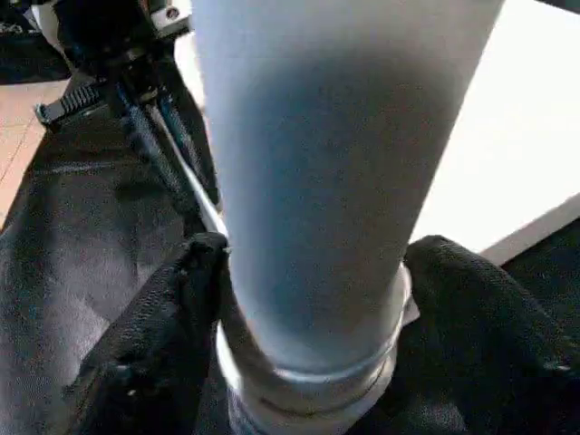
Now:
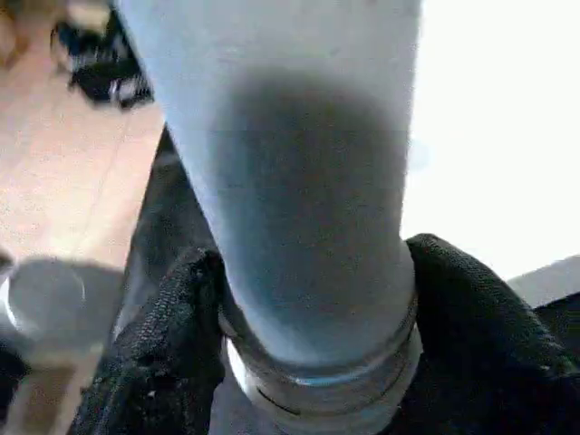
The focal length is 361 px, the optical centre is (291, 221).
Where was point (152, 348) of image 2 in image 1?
on the gripper
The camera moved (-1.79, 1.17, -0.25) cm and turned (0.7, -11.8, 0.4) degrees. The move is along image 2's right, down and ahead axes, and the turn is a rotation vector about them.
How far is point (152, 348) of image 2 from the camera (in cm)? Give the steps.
Same point in image 1: it moves with the camera, so can't triangulate
Depth ≈ 6.6 cm
